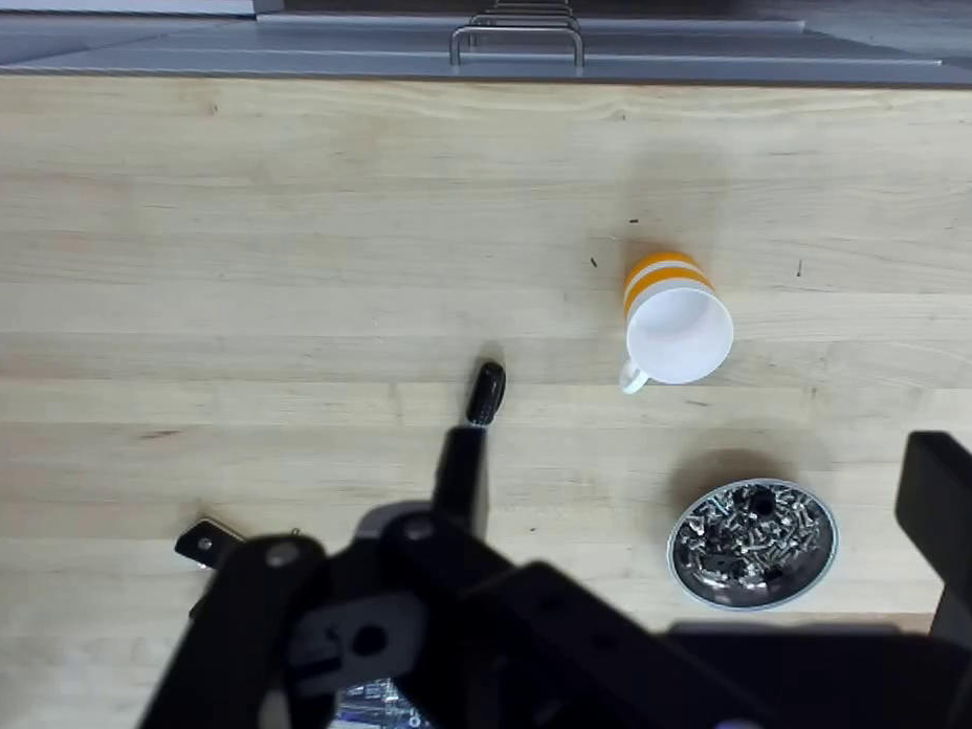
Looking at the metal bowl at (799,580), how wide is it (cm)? For the metal bowl at (799,580), the width is 14.7 cm.
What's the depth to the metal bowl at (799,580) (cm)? The metal bowl at (799,580) has a depth from the camera of 69.6 cm.
